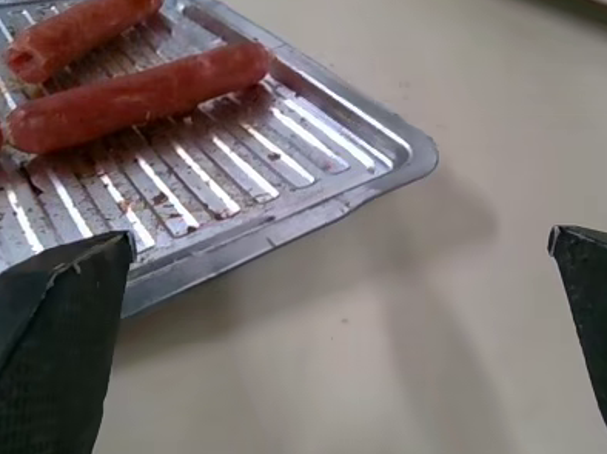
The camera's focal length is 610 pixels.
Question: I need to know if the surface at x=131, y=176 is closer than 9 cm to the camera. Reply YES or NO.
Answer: NO

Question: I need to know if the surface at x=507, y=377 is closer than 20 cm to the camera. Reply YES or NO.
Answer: YES

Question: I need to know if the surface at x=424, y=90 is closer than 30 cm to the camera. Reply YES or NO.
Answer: YES

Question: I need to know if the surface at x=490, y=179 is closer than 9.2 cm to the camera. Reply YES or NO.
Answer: NO

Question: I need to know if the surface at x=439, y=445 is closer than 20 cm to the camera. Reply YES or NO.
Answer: YES

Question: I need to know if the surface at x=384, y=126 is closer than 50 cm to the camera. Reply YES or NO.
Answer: YES

